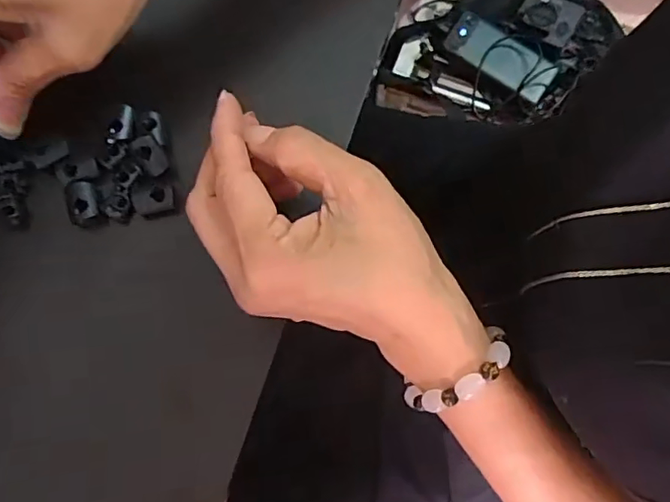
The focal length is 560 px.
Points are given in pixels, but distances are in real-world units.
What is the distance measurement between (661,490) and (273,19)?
32.2 cm

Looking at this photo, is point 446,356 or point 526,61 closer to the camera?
point 446,356

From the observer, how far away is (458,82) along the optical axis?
2.478 ft

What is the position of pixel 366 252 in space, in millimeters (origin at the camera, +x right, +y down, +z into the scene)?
(13, 0, 223)

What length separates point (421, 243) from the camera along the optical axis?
239 millimetres

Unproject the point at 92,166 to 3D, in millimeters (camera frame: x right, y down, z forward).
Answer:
(-122, -42, 280)

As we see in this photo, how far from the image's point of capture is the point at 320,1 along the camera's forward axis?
0.357 meters

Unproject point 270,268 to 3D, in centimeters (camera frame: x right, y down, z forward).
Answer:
(-2.4, 0.7, 21.2)

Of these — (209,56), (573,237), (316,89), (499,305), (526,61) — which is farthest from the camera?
(526,61)

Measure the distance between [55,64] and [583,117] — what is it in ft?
0.759

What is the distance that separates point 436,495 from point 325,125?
32.9 centimetres

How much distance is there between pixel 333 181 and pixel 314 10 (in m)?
0.184

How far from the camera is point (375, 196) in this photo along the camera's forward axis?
22.9 cm

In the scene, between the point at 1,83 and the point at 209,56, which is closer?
the point at 1,83

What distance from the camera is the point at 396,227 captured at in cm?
23.1

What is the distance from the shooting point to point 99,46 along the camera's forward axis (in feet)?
0.816

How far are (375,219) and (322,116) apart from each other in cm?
21.7

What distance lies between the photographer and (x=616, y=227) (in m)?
0.210

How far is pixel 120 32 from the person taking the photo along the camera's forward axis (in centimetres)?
25.1

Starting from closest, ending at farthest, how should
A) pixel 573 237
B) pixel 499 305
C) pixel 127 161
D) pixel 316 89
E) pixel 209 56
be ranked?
1. pixel 573 237
2. pixel 127 161
3. pixel 499 305
4. pixel 209 56
5. pixel 316 89

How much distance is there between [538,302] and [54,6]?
249 millimetres

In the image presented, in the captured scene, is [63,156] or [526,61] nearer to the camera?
[63,156]

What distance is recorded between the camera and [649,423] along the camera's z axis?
0.627ft
